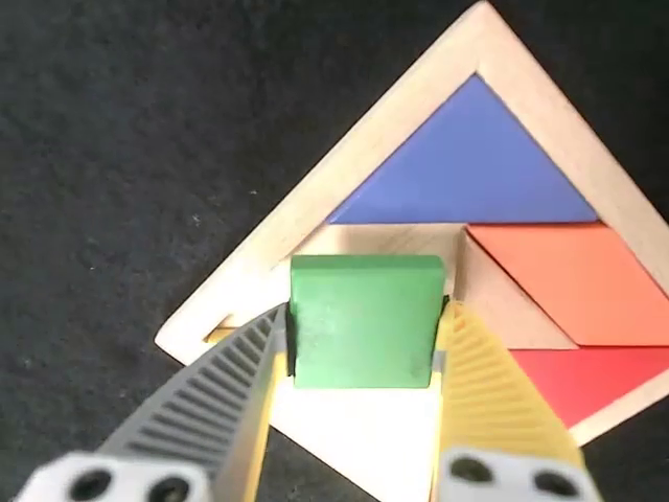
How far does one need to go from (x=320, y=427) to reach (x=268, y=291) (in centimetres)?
5.2

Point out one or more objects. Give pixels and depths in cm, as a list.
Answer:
- green square [365,318]: 11.1 cm
- orange parallelogram [570,282]: 12.7 cm
- red triangle [596,375]: 14.2 cm
- large blue triangle [470,157]: 11.2 cm
- square wooden tray [396,121]: 10.9 cm

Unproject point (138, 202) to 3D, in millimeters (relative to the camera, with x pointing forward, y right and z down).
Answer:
(124, -48, -11)

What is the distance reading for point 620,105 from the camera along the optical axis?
11.0 centimetres

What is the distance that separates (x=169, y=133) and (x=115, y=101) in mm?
14

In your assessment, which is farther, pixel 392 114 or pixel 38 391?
pixel 38 391

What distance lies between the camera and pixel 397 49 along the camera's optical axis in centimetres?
10.6

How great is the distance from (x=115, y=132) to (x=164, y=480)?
8.2 centimetres

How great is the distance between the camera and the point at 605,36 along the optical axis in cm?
10.3

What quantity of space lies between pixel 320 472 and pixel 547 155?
125 millimetres

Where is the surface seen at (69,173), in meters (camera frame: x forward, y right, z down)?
(0.121, -0.065, -0.018)

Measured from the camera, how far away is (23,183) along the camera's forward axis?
0.403 feet

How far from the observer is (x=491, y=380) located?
0.096m

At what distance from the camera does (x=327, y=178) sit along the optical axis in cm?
11.6

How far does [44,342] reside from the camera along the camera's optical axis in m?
0.145

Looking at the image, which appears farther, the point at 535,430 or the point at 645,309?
the point at 645,309

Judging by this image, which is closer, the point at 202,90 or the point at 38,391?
the point at 202,90

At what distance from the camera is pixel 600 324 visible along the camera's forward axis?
133 mm
